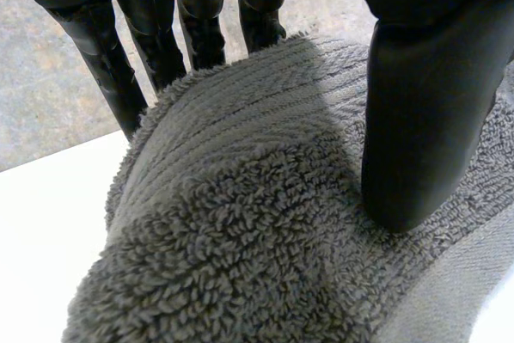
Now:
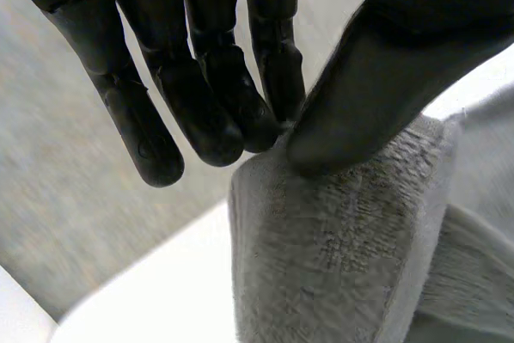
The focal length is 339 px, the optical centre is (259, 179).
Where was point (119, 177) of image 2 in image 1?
[36, 55]
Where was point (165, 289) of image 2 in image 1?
[59, 182]
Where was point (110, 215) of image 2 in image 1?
[16, 96]
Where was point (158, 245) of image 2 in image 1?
[69, 146]
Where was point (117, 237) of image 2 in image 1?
[20, 124]
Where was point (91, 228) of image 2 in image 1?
out of view
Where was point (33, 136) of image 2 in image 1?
out of view
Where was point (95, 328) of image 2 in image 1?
out of view
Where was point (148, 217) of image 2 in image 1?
[63, 111]
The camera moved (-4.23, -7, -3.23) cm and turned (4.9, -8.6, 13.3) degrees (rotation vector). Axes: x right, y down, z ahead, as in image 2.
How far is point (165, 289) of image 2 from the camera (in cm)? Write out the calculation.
Same point in image 1: (59, 182)
Lens distortion: small
Corrected for the turn = (59, 182) rotated by (-4.9, 8.6, -13.3) degrees = (129, 247)
Shift in y = 247 − 289 = -42 px
Pixels from centre = 247 − 179 = 68 px
Depth = (focal length × move down − pixels from centre × move ahead) / shift = (339 × (-7) − 68 × (-3.23)) / (-42) = (-2373 − (-219.64)) / (-42) = -2153.36 / (-42) = 51.3 cm
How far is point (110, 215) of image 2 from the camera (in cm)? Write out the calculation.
Same point in image 1: (16, 96)
Lens distortion: small
Corrected for the turn = (16, 96) rotated by (-4.9, 8.6, -13.3) degrees = (80, 178)
Shift in y = 178 − 215 = -37 px
Pixels from centre = 178 − 179 = -1 px
Depth = (focal length × move down − pixels from centre × move ahead) / shift = (339 × (-7) − (-1) × (-3.23)) / (-37) = (-2373 − 3.23) / (-37) = -2376.23 / (-37) = 64.2 cm
